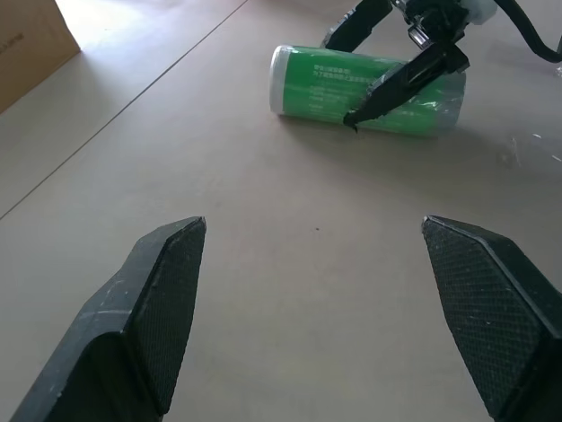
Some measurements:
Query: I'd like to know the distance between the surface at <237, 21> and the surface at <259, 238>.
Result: 29.3 centimetres.
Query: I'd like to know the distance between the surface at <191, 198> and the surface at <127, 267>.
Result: 19.0 centimetres.
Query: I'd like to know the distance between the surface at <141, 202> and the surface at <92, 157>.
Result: 6.9 centimetres.
